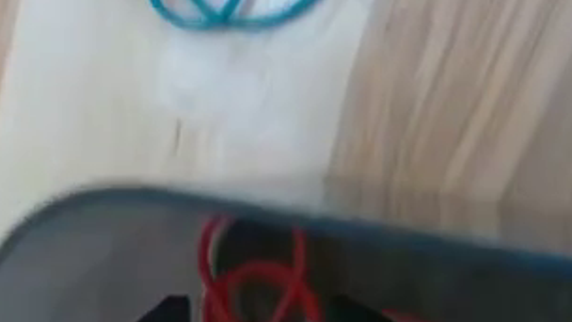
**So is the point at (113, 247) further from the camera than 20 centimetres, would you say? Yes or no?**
no

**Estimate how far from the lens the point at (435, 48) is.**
13.9 centimetres

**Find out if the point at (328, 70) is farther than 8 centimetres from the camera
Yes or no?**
yes

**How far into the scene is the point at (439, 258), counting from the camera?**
14.3 centimetres

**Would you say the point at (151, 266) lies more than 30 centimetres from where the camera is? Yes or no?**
no

